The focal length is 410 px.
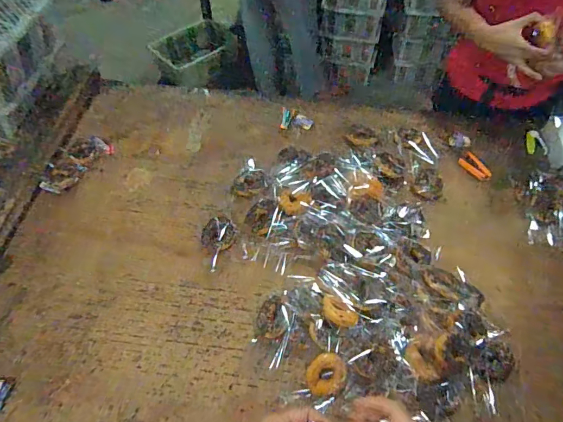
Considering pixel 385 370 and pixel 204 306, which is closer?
pixel 385 370

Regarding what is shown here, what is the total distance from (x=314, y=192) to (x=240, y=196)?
0.196m

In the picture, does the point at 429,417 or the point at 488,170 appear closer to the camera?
the point at 429,417

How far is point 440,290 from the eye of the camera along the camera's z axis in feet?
2.861

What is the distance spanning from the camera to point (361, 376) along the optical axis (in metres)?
0.811

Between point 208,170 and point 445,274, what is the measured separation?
0.671 m

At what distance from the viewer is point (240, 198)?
109.3cm

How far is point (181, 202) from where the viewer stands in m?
1.111

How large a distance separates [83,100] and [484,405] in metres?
1.276

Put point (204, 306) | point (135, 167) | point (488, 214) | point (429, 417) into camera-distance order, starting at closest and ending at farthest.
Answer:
point (429, 417) < point (204, 306) < point (488, 214) < point (135, 167)

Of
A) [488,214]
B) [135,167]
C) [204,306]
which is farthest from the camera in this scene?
[135,167]

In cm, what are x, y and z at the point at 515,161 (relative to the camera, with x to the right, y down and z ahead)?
(65.0, -13.8, 112.2)

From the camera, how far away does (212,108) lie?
131.9cm

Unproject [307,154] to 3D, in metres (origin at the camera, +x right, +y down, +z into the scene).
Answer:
(0.072, -0.158, 1.157)

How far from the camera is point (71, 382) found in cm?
85.7

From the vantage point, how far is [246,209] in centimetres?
107.3

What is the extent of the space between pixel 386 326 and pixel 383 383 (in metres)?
0.112

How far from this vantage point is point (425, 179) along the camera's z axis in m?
1.115

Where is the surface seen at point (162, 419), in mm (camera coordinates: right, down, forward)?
(-235, 414, 813)

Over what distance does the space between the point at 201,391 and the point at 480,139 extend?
101.0 cm

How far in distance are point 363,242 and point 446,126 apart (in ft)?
1.788

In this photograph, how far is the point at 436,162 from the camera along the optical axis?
1146 mm
